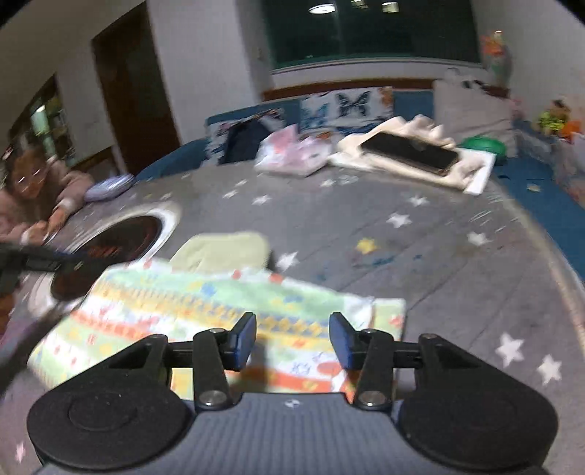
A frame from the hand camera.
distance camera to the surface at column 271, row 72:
210.5 cm.
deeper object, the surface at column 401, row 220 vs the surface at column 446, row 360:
The surface at column 401, row 220.
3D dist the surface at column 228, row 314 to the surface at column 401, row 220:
20.1 cm.
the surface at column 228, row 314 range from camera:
17.9 cm.
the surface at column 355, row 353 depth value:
9.0 cm.
